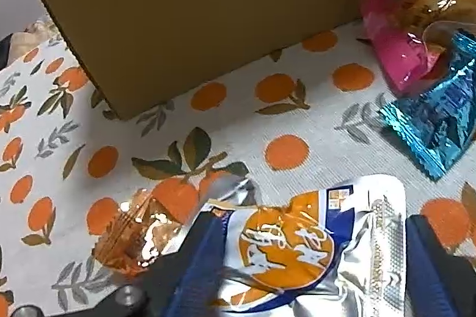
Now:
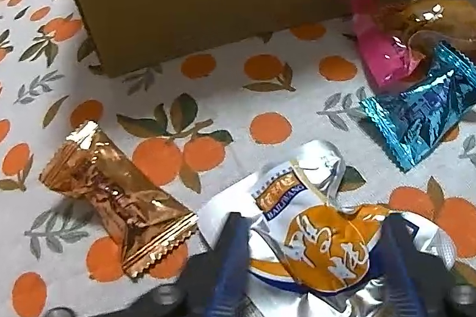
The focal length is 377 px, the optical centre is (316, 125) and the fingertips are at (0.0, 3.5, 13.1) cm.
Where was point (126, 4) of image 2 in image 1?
[122, 46]
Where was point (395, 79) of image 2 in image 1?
[414, 79]
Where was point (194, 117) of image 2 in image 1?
[208, 152]
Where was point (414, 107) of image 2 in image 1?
[437, 107]
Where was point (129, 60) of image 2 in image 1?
[139, 102]
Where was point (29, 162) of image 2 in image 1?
[52, 215]
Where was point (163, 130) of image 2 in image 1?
[178, 169]
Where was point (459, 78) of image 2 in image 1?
out of view
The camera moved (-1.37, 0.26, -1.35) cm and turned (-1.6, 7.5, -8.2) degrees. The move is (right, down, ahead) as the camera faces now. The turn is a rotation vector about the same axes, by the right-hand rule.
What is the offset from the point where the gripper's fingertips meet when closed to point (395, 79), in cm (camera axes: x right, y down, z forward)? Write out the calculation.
Match in image 1: (414, 79)
Lens distortion: small
Corrected for the turn = (414, 79) rotated by (1.6, -7.5, 8.2) degrees = (369, 80)
Disparity in x = 369 - 395 = -26 px
Pixels from centre = 369 - 316 = 53 px
Depth = (focal length * move right - pixels from centre * move ahead) / disparity = (377 * (-1.37) - 53 * (-1.35)) / (-26) = (-516.49 - (-71.55)) / (-26) = -444.94 / (-26) = 17.1 cm
Right of the camera = (x - centre x) * depth / focal length = (395 - 316) * 17.1 / 377 = 3.6 cm
Down from the camera = (y - centre y) * depth / focal length = (79 - 125) * 17.1 / 377 = -2.1 cm
Offset = (right, down, depth) - fingertips = (3.6, -2.1, 17.1) - (0.0, 3.5, 13.1) = (3.6, -5.6, 4.0) cm
Between the fingers? no
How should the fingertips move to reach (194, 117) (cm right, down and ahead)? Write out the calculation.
Match in image 1: (208, 152)
Lens distortion: small
Corrected for the turn = (208, 152) rotated by (1.6, -7.5, 8.2) degrees = (150, 122)
Disparity in x = 150 - 194 = -44 px
Pixels from centre = 150 - 316 = -166 px
Depth = (focal length * move right - pixels from centre * move ahead) / disparity = (377 * (-1.37) - (-166) * (-1.35)) / (-44) = (-516.49 - 224.1) / (-44) = -740.59 / (-44) = 16.8 cm
Right of the camera: about -5.6 cm
Down from the camera: about -0.4 cm
Offset = (right, down, depth) - fingertips = (-5.6, -0.4, 16.8) - (0.0, 3.5, 13.1) = (-5.6, -3.9, 3.7) cm
Between the fingers? no
